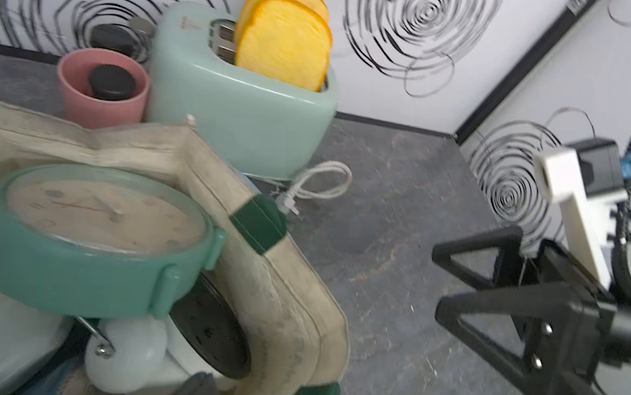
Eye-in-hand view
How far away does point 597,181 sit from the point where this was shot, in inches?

Looks like 8in.

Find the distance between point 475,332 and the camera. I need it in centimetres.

Looks like 21cm.

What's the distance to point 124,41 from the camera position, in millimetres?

Approximately 471mm.

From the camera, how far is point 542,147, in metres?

0.74m or so.

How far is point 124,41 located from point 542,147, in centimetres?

~79cm

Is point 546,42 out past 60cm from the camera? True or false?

true

